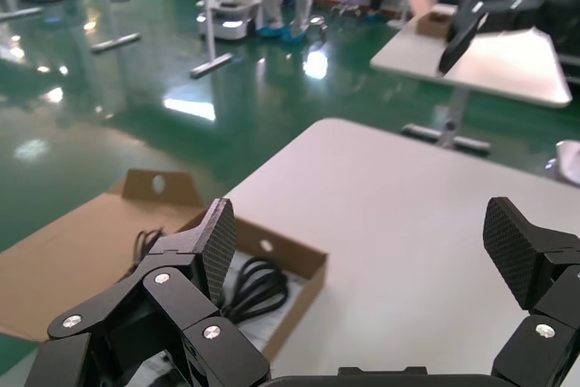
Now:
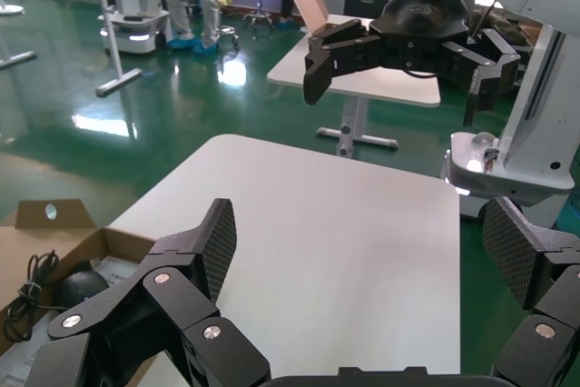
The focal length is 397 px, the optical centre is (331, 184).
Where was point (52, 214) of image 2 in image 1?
[159, 187]
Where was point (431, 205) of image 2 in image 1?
[577, 222]
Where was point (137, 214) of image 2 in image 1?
[240, 197]
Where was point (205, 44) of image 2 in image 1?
[294, 34]
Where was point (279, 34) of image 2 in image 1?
[365, 27]
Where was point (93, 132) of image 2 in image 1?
[182, 113]
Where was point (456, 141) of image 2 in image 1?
[562, 150]
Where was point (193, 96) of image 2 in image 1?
[277, 84]
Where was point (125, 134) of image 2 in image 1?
[210, 117]
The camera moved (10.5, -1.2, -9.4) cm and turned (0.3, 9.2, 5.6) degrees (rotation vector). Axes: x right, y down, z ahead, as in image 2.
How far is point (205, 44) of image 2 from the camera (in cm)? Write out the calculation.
Match in image 1: (294, 34)
Lens distortion: small
Without the rotation = (294, 34) rotated by (-0.3, -9.2, -5.6) degrees = (213, 39)
Parallax in x = 213 - 205 = 8 px, too small to triangulate
Depth ≈ 374.3 cm
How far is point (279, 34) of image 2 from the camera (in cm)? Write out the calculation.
Match in image 1: (365, 27)
Lens distortion: small
Without the rotation = (365, 27) rotated by (-0.3, -9.2, -5.6) degrees = (286, 30)
Parallax in x = 286 - 279 = 7 px, too small to triangulate
Depth ≈ 457.3 cm
